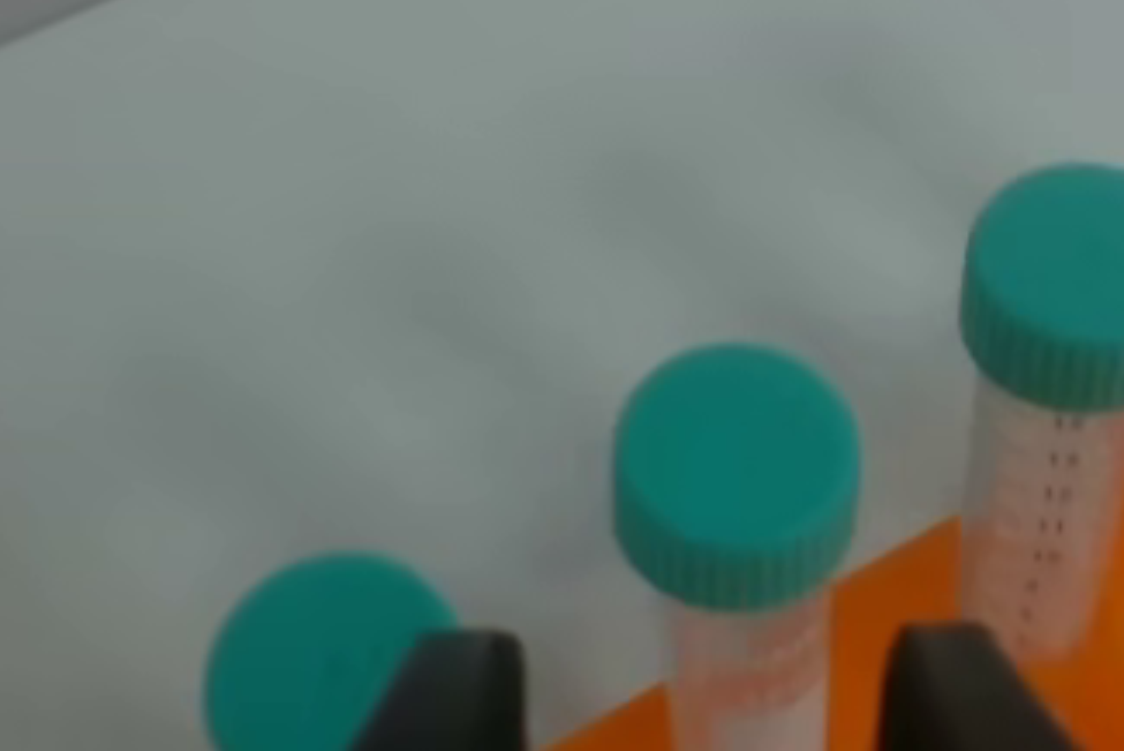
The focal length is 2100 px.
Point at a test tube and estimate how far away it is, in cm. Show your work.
Position in the image: (734, 441)
Endpoints: (622, 548), (831, 573)
Apparent size = √((831 − 622)² + (573 − 548)²) = 210 px
True size ≈ 1.7 cm
Distance from the camera = focal length × true size ÷ apparent size = 2100 × 1.7 ÷ 210 = 17.0 cm
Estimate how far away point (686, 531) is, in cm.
16.4
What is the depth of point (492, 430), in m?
0.33
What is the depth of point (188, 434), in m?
0.33
